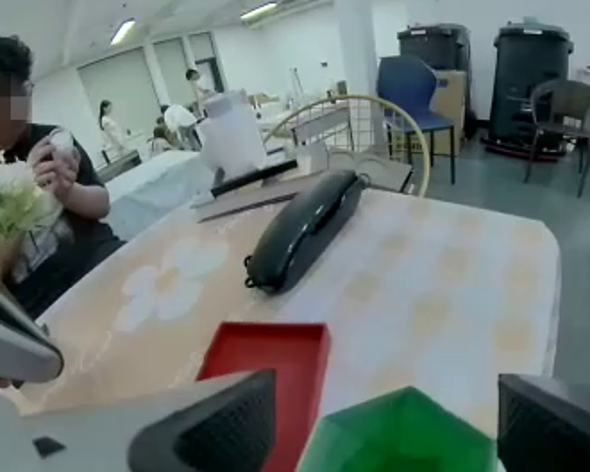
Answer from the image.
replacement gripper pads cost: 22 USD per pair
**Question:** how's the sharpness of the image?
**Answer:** a bit soft and blurry

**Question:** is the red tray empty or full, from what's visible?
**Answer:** looks empty

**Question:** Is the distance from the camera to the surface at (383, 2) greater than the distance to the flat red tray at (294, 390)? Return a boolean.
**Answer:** True

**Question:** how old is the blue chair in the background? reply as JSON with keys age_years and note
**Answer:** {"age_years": null, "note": "can't tell the chair's age from a photo"}

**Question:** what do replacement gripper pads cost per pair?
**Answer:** Replacement gripper pads cost 22 USD per pair.

